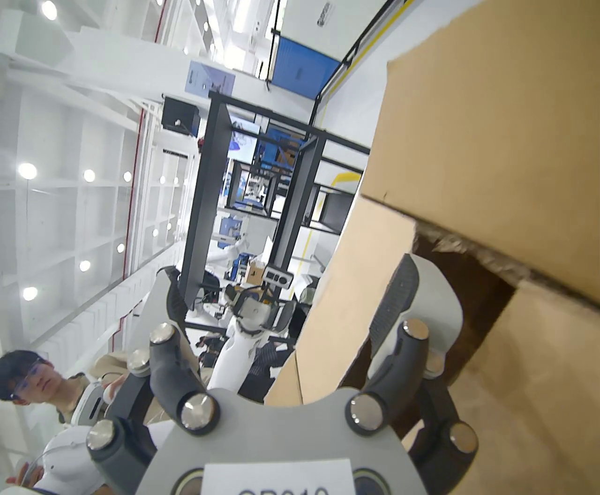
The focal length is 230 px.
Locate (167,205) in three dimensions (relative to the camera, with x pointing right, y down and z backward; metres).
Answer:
(-2.962, -1.018, -5.376)

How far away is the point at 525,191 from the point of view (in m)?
0.078

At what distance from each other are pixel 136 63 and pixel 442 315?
14.592ft

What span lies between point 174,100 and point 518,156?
4.164m

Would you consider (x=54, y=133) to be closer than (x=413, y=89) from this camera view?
No

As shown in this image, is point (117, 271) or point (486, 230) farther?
point (117, 271)

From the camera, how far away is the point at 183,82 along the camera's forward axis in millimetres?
3098

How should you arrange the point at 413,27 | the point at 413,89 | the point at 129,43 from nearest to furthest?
the point at 413,89 < the point at 413,27 < the point at 129,43

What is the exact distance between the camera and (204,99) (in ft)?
10.506

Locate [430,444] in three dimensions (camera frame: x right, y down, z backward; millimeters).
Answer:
(41, 57, -63)

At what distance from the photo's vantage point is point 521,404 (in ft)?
0.235

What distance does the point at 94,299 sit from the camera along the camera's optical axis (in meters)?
4.389

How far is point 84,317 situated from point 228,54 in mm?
5520

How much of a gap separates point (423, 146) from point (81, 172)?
529.0cm

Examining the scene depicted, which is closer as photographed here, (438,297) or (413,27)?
(438,297)

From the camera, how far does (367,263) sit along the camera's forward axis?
19.7cm

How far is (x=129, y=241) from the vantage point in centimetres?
485.1

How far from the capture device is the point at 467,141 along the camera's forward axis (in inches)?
4.08

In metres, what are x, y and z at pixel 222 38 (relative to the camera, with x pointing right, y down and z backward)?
(-1.312, -4.038, -4.069)

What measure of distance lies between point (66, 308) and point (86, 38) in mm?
4320

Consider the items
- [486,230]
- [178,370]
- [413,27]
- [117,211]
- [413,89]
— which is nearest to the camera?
[178,370]

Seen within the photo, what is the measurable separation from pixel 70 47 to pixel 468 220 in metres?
4.886

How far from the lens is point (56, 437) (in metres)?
0.445
